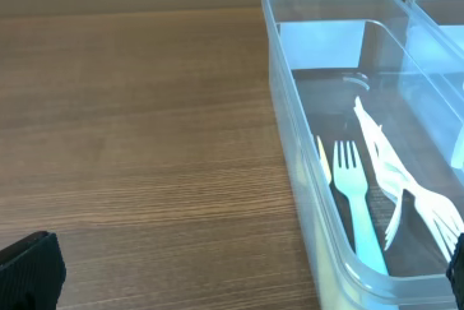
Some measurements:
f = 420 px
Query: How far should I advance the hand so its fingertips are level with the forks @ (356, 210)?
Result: 6.9 in
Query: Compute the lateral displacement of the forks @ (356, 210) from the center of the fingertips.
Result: Right 2.9 in
